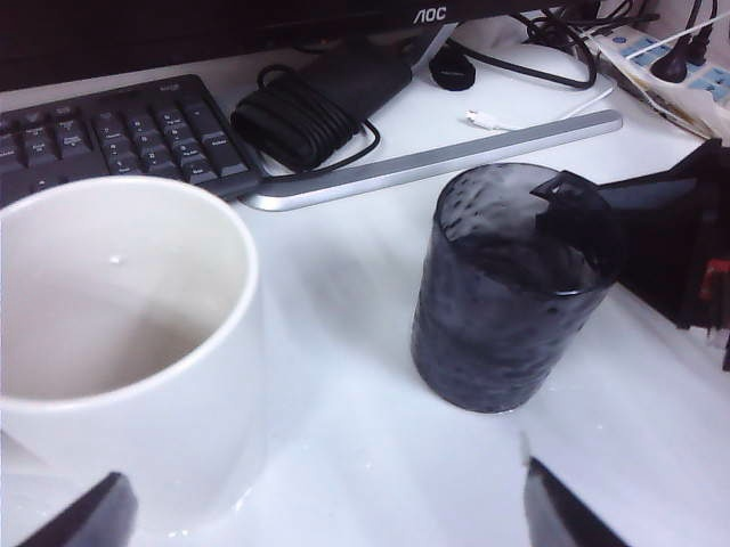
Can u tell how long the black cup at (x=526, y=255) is 117 millimeters.
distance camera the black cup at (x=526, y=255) 230 millimeters, roughly.
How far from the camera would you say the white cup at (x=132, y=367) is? 222 millimeters.
